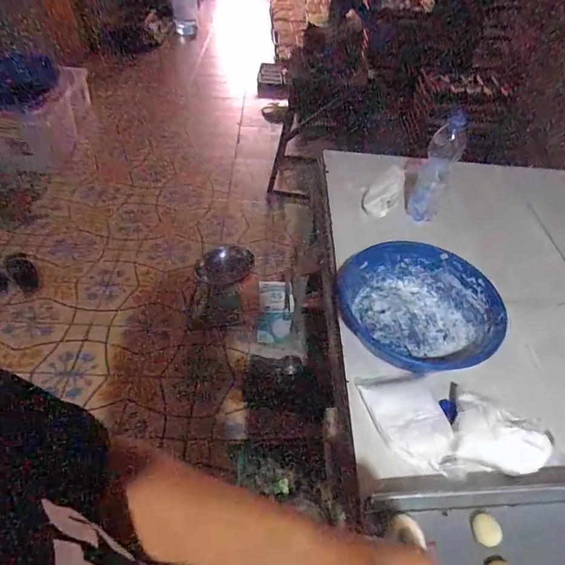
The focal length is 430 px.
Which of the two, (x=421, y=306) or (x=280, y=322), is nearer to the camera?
(x=421, y=306)

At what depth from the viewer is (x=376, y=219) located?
0.994m

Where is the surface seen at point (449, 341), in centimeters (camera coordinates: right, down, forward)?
(28.4, 10.1, 72.9)

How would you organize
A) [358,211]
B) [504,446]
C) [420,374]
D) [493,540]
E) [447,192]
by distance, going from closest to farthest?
[493,540]
[504,446]
[420,374]
[447,192]
[358,211]

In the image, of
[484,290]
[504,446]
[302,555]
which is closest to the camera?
[302,555]

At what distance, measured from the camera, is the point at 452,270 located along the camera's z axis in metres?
0.769

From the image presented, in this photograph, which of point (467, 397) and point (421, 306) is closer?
point (467, 397)

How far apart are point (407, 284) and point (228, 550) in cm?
57.6

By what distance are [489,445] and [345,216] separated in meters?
0.617

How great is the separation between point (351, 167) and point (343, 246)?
22.1 cm

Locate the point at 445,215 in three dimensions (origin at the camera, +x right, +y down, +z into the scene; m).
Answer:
(0.354, -0.146, 0.926)

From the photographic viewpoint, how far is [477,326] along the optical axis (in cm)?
71.8

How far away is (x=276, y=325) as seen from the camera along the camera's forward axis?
1536 millimetres

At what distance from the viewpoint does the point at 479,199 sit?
89.4 centimetres

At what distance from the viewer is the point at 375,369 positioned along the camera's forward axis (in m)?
0.693

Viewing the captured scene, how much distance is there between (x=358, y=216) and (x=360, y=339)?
15.09 inches

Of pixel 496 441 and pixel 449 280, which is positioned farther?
pixel 449 280

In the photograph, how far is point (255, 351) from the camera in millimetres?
1575

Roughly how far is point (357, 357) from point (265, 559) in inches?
16.06

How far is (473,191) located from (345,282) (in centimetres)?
34.7

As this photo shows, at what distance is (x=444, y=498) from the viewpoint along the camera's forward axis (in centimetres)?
52.2

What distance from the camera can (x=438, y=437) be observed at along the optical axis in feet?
1.893

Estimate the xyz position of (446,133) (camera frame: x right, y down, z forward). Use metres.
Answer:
(0.307, -0.279, 0.802)
